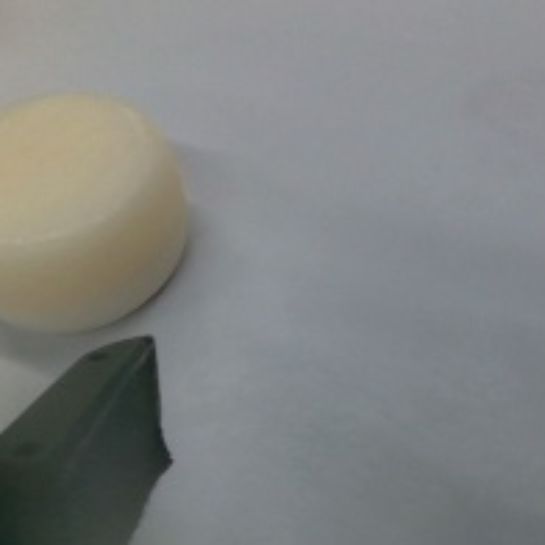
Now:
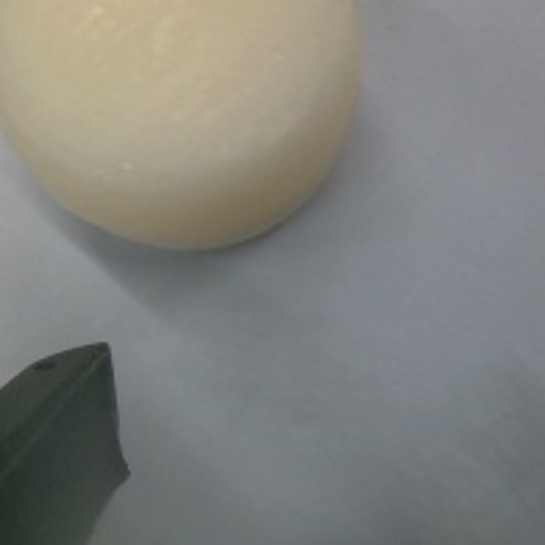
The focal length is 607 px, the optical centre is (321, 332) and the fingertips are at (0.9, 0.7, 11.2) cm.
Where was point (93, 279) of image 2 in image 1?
[20, 377]
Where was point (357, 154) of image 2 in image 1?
[199, 244]
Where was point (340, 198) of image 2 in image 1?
[195, 274]
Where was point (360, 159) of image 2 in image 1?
[203, 248]
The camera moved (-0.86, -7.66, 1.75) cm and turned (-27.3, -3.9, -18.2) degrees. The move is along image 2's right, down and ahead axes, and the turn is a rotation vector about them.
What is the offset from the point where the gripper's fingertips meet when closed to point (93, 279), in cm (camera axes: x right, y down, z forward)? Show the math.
Same point in image 1: (20, 377)
Lens distortion: small
With the camera's turn undone = (20, 377) rotated by (27.3, 3.9, 18.2) degrees = (87, -22)
Disparity in y = -22 − 279 = -301 px
Pixels from centre = -22 − 332 = -354 px
Depth = (focal length × move down − pixels from centre × move ahead) ÷ disparity = (607 × (-7.66) − (-354) × 1.75) ÷ (-301) = (-4649.62 − (-619.5)) ÷ (-301) = -4030.12 ÷ (-301) = 13.4 cm
Right of the camera = (x − centre x) × depth ÷ focal length = (93 − 321) × 13.4 ÷ 607 = -5.0 cm
Down from the camera = (y − centre y) × depth ÷ focal length = (279 − 332) × 13.4 ÷ 607 = -1.2 cm
From the fingertips = (right, down, depth) − fingertips = (-5.0, -1.2, 13.4) − (0.9, 0.7, 11.2) = (-5.9, -1.9, 2.2) cm
Between the fingers? no
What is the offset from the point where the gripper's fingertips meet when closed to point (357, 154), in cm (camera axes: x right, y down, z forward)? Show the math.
Same point in image 1: (199, 244)
Lens distortion: small
With the camera's turn undone = (199, 244) rotated by (27.3, 3.9, 18.2) degrees = (313, -132)
Disparity in y = -132 − 154 = -286 px
Pixels from centre = -132 − 332 = -464 px
Depth = (focal length × move down − pixels from centre × move ahead) ÷ disparity = (607 × (-7.66) − (-464) × 1.75) ÷ (-286) = (-4649.62 − (-812)) ÷ (-286) = -3837.62 ÷ (-286) = 13.4 cm
Right of the camera = (x − centre x) × depth ÷ focal length = (357 − 321) × 13.4 ÷ 607 = 0.8 cm
Down from the camera = (y − centre y) × depth ÷ focal length = (154 − 332) × 13.4 ÷ 607 = -3.9 cm
From the fingertips = (right, down, depth) − fingertips = (0.8, -3.9, 13.4) − (0.9, 0.7, 11.2) = (-0.1, -4.6, 2.2) cm
Between the fingers? no
